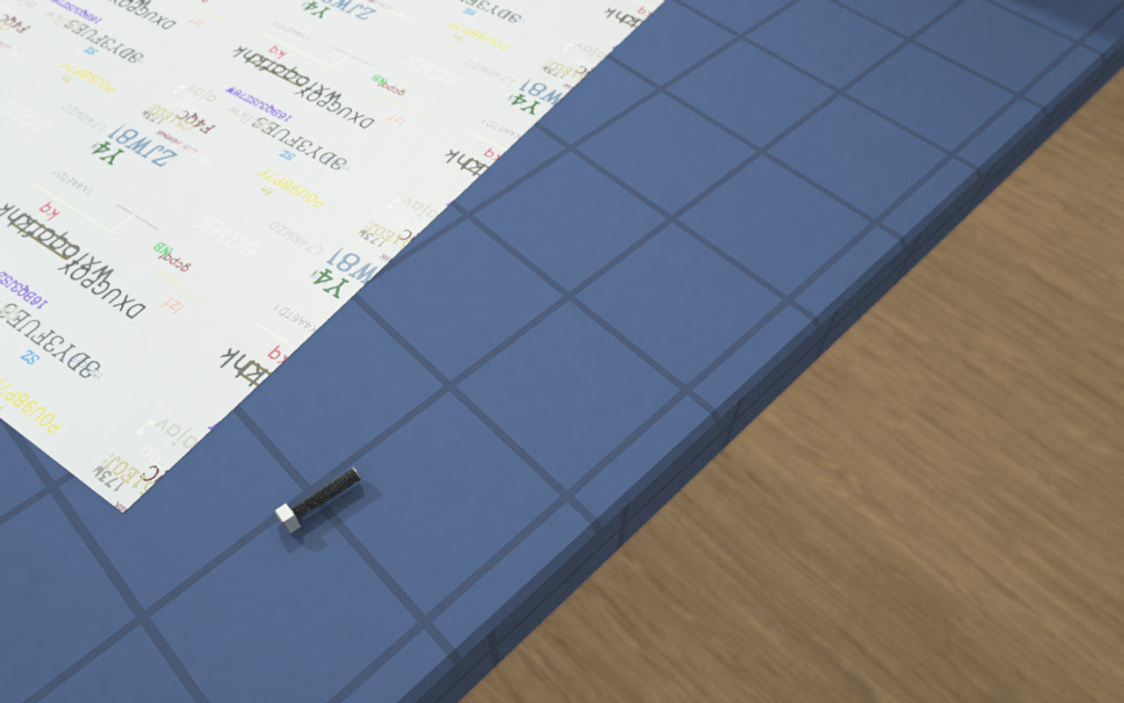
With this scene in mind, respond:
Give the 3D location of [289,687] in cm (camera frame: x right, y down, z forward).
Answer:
(-5.6, 6.9, 17.8)

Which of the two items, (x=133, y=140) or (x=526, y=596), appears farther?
(x=133, y=140)

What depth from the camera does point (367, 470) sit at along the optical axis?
207mm

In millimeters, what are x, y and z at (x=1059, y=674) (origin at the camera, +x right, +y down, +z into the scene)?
(595, 386, 1031)

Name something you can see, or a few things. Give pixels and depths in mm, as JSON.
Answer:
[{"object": "bolt", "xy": [315, 500], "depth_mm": 198}]

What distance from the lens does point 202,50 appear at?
302 mm

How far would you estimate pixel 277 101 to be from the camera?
11.26 inches

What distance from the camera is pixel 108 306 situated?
235 millimetres

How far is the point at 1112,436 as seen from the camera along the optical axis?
1223 mm

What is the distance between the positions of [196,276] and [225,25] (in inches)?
4.70

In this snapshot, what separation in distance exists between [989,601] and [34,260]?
1135 millimetres

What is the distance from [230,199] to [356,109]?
5.3 centimetres

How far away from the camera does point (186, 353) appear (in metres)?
0.226

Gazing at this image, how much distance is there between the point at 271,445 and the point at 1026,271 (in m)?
1.458

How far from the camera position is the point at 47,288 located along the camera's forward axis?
239 millimetres

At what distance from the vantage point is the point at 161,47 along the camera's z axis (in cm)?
30.2

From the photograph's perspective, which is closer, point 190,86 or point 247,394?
point 247,394
